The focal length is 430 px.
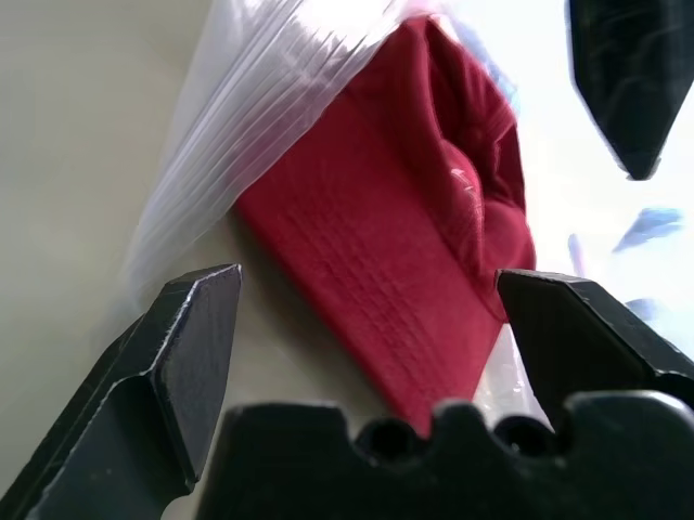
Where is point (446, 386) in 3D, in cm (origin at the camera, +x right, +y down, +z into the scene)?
(4.2, 5.1, 17.3)

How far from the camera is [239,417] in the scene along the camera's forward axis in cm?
5.0

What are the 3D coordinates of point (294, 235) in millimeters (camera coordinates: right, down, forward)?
(-16, -8, 148)

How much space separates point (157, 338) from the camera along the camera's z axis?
0.209 ft

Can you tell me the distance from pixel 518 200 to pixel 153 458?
0.237 meters

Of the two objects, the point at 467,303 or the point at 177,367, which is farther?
the point at 467,303

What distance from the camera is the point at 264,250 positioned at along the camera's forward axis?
149 millimetres

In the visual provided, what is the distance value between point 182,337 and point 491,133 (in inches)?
8.34

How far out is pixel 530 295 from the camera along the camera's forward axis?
8.6cm

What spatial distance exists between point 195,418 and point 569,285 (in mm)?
67

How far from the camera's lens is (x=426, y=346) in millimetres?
170

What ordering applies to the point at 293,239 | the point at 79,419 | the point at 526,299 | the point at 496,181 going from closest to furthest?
the point at 79,419 → the point at 526,299 → the point at 293,239 → the point at 496,181

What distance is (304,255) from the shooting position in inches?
5.88

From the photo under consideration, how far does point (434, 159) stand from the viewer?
184 mm

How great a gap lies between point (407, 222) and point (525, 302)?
0.312 ft

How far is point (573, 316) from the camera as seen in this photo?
7.1 centimetres

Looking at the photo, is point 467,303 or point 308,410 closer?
point 308,410

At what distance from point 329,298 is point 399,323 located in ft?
0.103

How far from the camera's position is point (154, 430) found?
0.198 ft

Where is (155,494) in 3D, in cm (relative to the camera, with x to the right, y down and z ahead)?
(-2.7, 3.5, 6.2)

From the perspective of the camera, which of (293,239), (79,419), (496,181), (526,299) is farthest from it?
(496,181)

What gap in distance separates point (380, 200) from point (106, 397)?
0.134m

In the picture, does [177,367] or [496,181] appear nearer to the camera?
[177,367]
